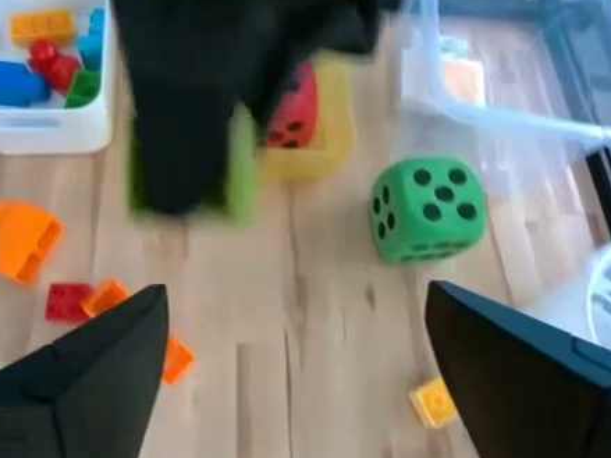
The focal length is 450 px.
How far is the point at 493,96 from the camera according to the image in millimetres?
561

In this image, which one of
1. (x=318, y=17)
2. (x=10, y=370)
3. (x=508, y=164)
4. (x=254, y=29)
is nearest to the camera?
(x=10, y=370)

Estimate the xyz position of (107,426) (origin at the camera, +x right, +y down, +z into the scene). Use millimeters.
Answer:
(-32, 32, 70)

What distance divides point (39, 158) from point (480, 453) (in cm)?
46.2

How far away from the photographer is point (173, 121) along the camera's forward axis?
0.351ft

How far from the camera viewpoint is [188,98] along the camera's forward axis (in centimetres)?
10.4

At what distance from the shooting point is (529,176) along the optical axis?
0.470 metres

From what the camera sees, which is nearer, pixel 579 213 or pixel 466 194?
pixel 466 194

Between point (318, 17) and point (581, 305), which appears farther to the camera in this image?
point (581, 305)

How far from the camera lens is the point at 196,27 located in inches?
3.89

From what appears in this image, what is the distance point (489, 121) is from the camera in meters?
0.357

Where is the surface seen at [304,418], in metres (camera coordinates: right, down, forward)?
(-0.002, 0.161, 0.385)

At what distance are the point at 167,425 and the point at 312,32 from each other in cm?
33.4

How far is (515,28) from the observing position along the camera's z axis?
0.614 m

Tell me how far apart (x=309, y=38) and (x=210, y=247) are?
1.018 feet

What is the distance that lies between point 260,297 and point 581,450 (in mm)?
362

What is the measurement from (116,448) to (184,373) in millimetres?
325

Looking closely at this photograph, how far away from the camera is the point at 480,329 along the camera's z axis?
0.087 meters

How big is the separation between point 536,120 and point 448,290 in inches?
12.31

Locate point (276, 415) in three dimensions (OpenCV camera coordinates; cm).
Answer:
(-2.5, 15.8, 38.2)

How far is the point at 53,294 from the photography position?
0.361 meters

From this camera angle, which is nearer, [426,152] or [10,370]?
[10,370]

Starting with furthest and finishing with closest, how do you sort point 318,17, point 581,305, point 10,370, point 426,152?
point 426,152 → point 581,305 → point 318,17 → point 10,370
